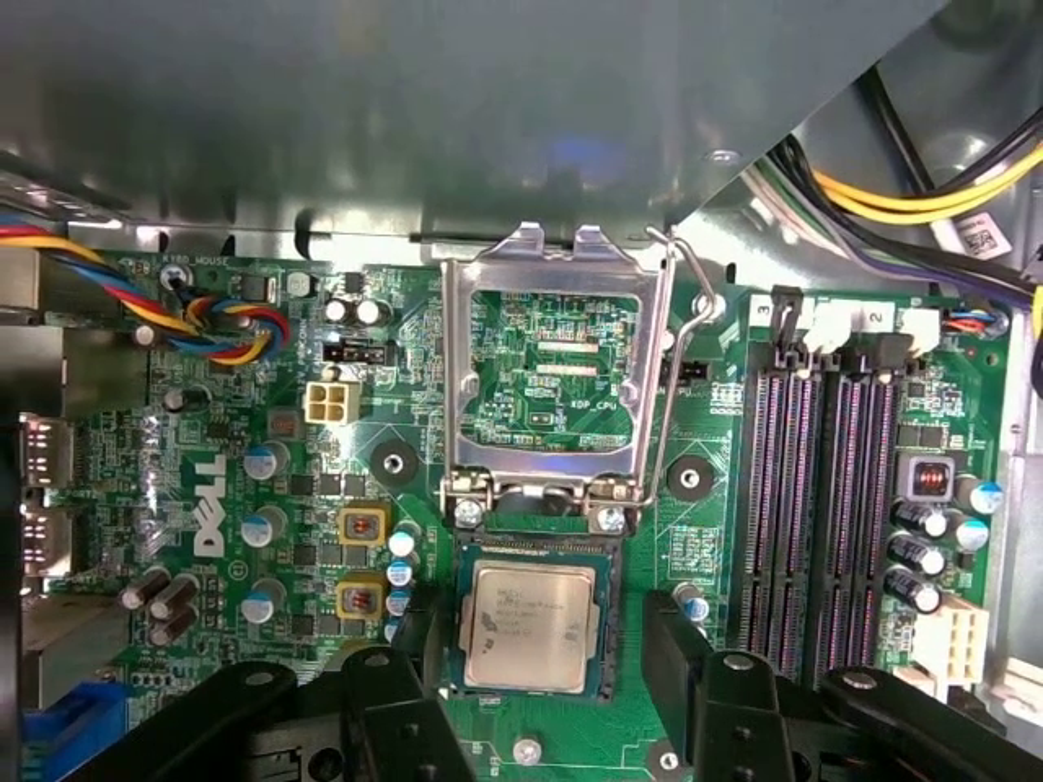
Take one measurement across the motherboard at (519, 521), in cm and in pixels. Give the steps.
Real size ~ 23.6 cm
Edges: (42, 506), (986, 536)
Size in pixels = sqrt((986 - 42)**2 + (536 - 506)**2) = 944 px
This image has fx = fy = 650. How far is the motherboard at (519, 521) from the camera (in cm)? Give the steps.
Distance from the camera = focal length * real size / size in pixels = 650 * 23.6 / 944 = 16.3 cm
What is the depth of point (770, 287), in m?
0.17
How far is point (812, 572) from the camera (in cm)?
16.4
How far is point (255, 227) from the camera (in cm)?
16.2
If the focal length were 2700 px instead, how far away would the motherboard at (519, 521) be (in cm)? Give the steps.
Distance from the camera = focal length * real size / size in pixels = 2700 * 23.6 / 944 = 67.5 cm
